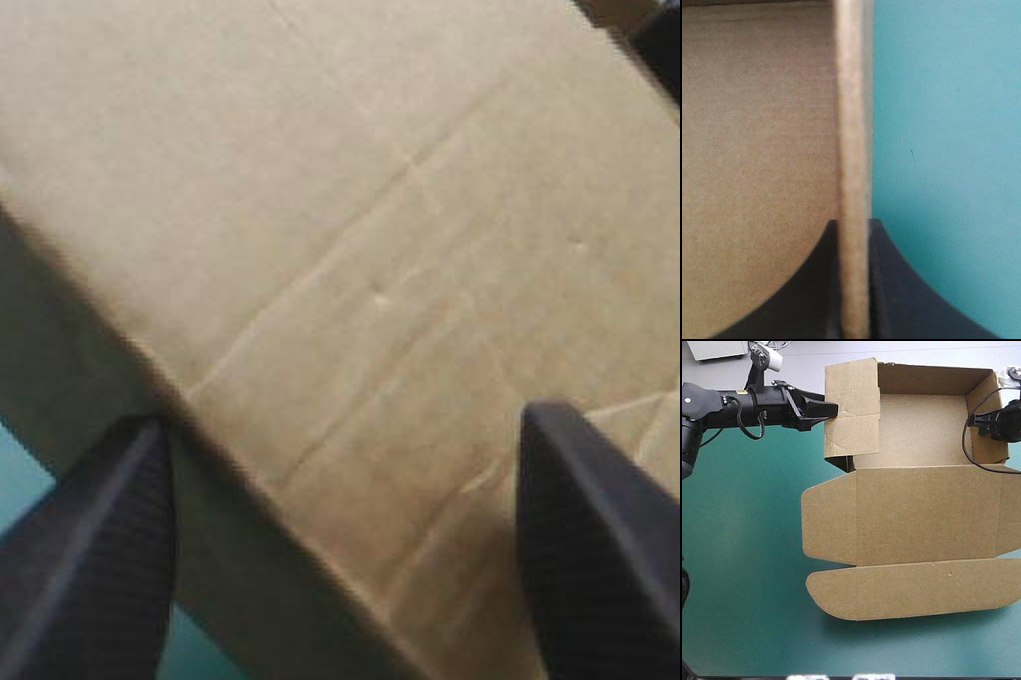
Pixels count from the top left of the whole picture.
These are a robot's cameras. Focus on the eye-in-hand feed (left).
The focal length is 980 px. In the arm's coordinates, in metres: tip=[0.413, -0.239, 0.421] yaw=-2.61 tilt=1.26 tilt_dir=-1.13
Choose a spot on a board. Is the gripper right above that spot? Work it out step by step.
Board: pixel (366, 250)
Where the gripper would land: (348, 479)
Gap right in the image ~ 0.000 m
Gap up in the image ~ 0.030 m
Image right, in the arm's axes = (cos(yaw), sin(yaw)) = (cos(-2.61), sin(-2.61)) = (-0.862, -0.507)
Image up, in the arm's axes = (-sin(yaw), cos(yaw)) = (0.507, -0.862)
Move = gap right * image right + gap up * image up = 0.000 * (-0.862, -0.507) + 0.030 * (0.507, -0.862) = (0.015, -0.026) m
Target = tip + move = (0.413, -0.239) + (0.015, -0.026) = (0.428, -0.265) m
Distance to move = sqrt(0.015**2 + (-0.026)**2) = 0.030 m
Lined up (within 0.02 m)? 0.030 >= 0.02, so no
